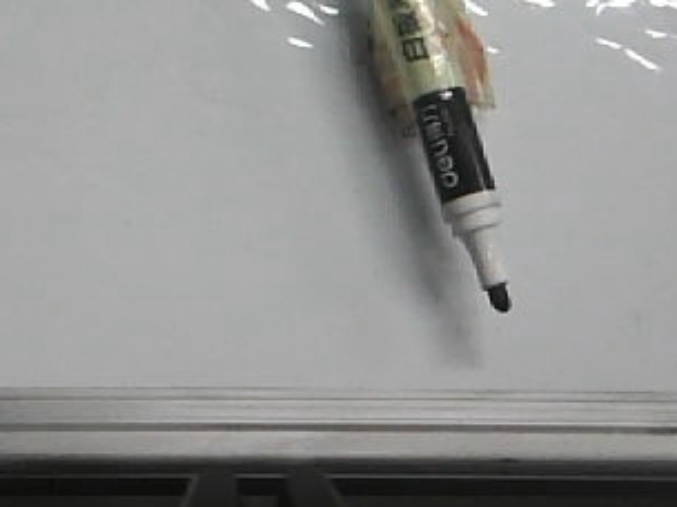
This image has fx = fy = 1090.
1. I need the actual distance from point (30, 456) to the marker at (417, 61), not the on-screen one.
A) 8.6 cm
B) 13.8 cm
B
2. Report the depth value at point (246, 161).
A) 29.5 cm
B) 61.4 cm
A
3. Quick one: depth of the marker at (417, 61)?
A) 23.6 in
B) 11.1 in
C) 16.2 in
B
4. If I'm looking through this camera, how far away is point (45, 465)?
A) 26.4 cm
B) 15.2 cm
A
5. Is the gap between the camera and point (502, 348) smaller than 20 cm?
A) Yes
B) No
B
